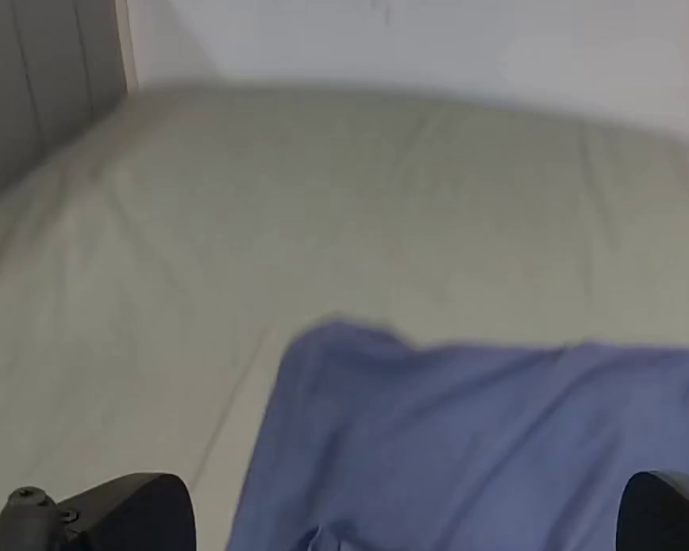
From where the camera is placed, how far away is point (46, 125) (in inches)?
27.47

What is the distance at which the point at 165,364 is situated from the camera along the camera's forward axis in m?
0.35

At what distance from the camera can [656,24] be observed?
681mm

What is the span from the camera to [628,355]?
34.8 cm

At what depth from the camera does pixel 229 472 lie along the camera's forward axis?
11.33 inches

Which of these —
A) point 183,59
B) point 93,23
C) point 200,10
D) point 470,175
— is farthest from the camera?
point 183,59

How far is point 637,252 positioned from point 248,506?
49.1 centimetres

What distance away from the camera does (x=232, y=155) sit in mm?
630

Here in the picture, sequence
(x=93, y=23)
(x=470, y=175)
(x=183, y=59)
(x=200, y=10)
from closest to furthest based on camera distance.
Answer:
(x=470, y=175) < (x=93, y=23) < (x=200, y=10) < (x=183, y=59)

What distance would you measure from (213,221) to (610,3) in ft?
2.79

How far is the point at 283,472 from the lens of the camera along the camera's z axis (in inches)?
11.35

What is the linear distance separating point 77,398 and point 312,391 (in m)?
0.20

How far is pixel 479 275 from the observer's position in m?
0.43

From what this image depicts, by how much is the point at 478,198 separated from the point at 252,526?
449mm

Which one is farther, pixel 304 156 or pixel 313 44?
pixel 313 44

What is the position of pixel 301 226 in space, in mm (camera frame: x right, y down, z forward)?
(-48, -54, 494)

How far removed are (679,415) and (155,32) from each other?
45.69 inches

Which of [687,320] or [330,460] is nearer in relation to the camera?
[330,460]

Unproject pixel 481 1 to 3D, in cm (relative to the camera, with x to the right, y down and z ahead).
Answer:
(25.5, -54.2, 75.1)

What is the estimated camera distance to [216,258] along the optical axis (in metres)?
0.46

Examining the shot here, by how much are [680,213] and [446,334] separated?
46.0 cm

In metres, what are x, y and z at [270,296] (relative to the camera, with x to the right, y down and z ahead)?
(-0.069, 0.019, 0.414)
